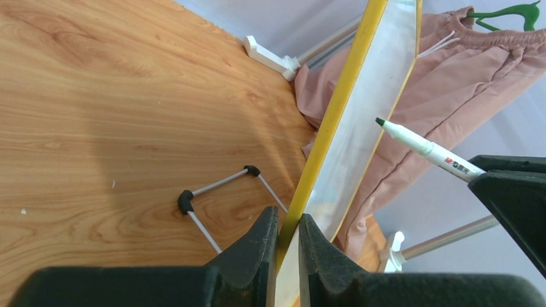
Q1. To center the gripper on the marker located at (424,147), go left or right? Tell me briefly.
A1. Horizontally, the marker located at (424,147) is offset from the gripper to the right.

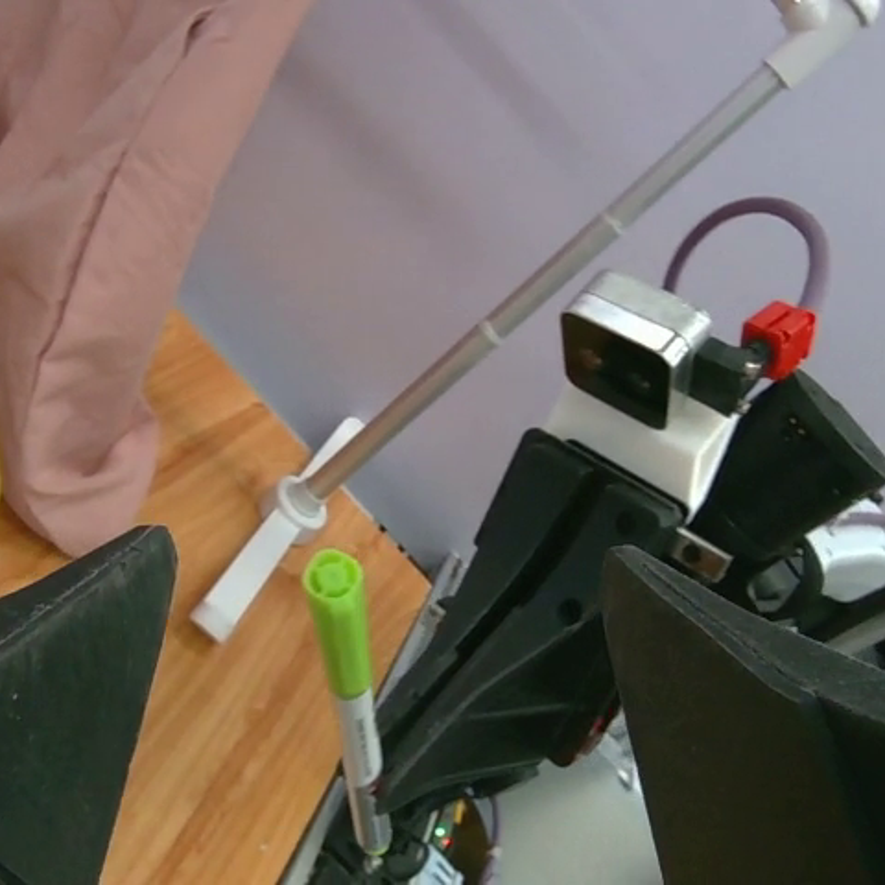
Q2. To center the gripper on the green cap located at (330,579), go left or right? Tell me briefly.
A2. Horizontally, the green cap located at (330,579) is offset from the gripper to the left.

